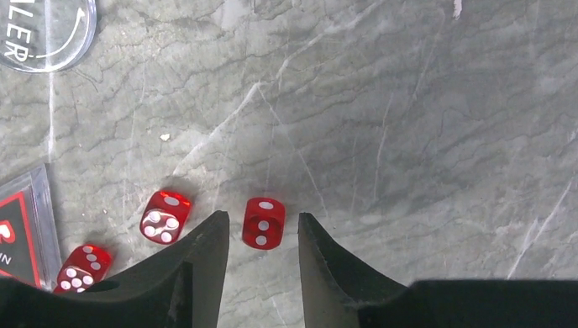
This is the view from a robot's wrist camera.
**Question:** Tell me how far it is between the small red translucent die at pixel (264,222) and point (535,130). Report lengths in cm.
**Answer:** Somewhere around 12.6 centimeters.

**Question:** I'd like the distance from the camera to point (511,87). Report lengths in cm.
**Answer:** 15.7 centimeters.

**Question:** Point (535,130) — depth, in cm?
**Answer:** 16.4 centimeters or so.

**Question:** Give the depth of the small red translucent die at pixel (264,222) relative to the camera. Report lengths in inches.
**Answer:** I'd estimate 6.2 inches.

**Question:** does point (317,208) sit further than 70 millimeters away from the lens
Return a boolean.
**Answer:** true

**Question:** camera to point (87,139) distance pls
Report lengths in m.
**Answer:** The camera is 0.155 meters from point (87,139).

